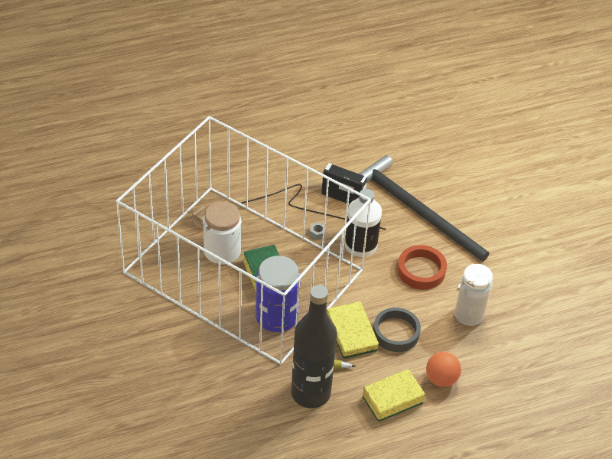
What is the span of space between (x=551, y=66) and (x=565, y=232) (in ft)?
1.783

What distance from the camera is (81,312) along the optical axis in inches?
97.31

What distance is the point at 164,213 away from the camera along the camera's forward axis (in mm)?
2659

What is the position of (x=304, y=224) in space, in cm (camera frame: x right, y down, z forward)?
(-0.4, -1.0, 258.9)

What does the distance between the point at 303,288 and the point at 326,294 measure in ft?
1.306

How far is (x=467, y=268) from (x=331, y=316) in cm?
28.1

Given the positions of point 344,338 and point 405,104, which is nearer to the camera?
point 344,338

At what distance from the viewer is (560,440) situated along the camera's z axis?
2.322 meters

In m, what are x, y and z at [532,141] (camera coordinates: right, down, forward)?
(0.517, -0.202, 2.856)

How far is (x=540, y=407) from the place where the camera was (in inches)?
93.27

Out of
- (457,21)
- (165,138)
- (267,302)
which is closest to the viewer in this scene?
(267,302)

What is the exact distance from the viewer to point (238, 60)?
2.999 metres

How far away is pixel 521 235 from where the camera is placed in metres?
2.661

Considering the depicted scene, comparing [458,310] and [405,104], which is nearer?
[458,310]

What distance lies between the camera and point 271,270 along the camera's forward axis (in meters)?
2.378

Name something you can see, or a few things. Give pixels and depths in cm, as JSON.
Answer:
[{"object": "bottle", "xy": [362, 225], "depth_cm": 252.7}]

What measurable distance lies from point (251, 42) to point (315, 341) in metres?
1.079

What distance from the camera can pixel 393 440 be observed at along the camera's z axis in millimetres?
2306
